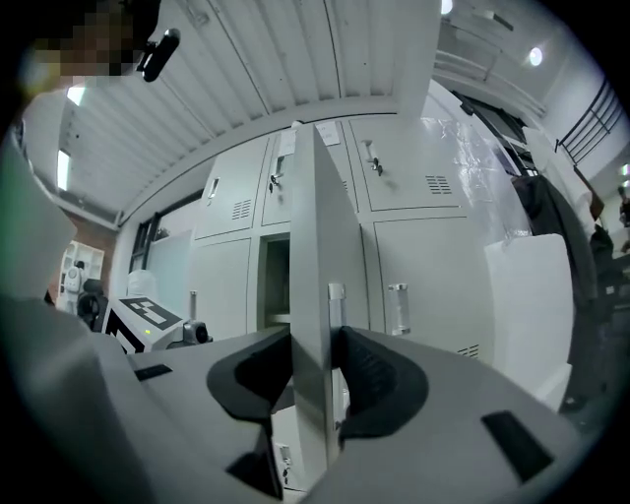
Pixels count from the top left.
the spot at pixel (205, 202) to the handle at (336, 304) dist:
63.9 cm
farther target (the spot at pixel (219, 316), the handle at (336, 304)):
the spot at pixel (219, 316)
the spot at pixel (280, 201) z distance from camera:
40.4 cm
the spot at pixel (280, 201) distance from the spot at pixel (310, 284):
36.8 cm
